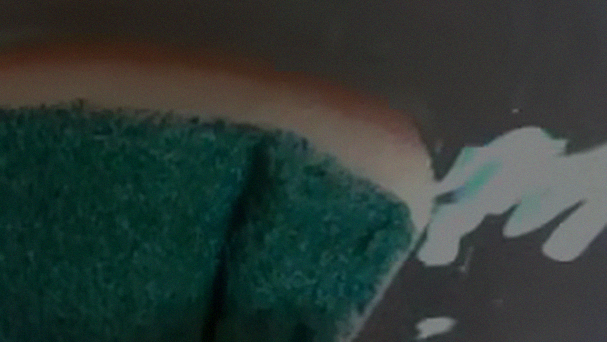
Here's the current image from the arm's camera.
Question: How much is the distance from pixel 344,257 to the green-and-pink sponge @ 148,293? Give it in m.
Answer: About 0.022m

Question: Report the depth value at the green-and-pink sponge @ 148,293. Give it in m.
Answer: About 0.077m

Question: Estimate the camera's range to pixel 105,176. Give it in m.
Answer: About 0.076m

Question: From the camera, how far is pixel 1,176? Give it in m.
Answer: About 0.075m

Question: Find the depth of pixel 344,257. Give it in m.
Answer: About 0.085m

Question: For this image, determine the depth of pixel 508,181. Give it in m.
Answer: About 0.099m

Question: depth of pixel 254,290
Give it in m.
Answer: About 0.081m

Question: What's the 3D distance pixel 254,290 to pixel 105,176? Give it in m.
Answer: About 0.020m

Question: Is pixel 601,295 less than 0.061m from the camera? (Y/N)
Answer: N

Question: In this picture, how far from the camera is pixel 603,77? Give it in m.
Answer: About 0.099m

